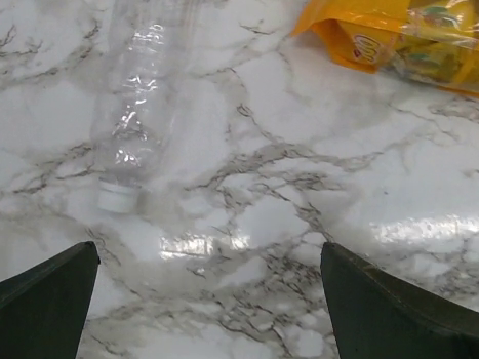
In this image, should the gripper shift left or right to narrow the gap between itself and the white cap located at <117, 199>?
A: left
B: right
A
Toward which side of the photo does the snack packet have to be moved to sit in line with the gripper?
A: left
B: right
A
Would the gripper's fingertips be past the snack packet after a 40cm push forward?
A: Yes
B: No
A
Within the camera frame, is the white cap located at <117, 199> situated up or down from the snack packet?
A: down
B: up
A
